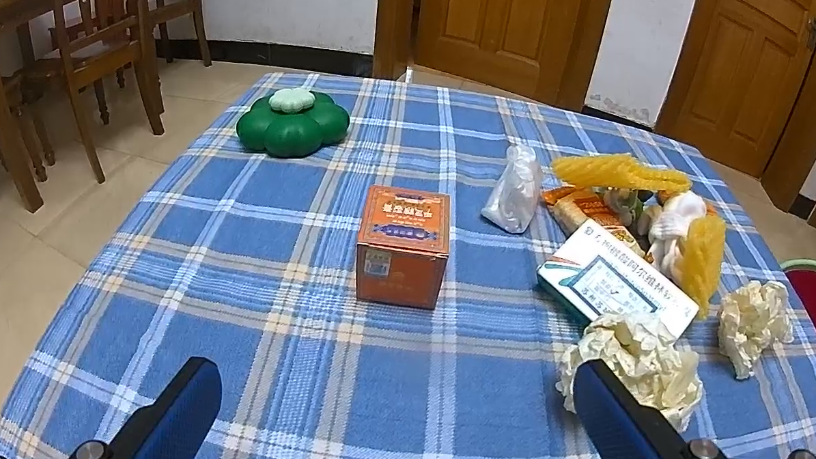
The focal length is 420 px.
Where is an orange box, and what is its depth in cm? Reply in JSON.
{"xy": [403, 240], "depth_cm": 20.1}
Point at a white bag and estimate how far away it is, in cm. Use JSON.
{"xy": [513, 199], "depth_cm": 26.8}
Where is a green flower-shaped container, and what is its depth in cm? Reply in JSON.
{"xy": [286, 134], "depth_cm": 31.3}
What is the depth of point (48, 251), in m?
0.94
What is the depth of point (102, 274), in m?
0.22
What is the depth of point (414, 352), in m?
0.20
